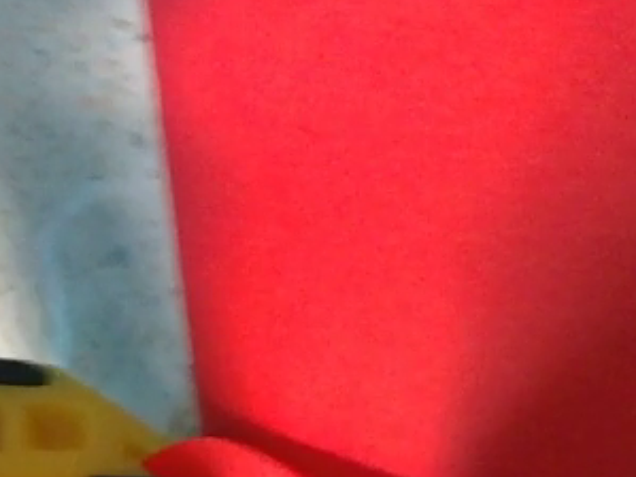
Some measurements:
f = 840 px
the surface at (335, 367) or the surface at (162, 186) in front:
The surface at (335, 367).
the surface at (375, 348) range from camera:
108 mm.
camera range gap the surface at (230, 467) over the surface at (403, 58):
41 mm.
the surface at (166, 305) camera distance:
152 mm.
straight-line distance the surface at (162, 186) to the surface at (230, 467):
49 mm.
the surface at (166, 360) depth:
156 mm.
the surface at (403, 58) / the surface at (166, 305) distance:
74 mm.
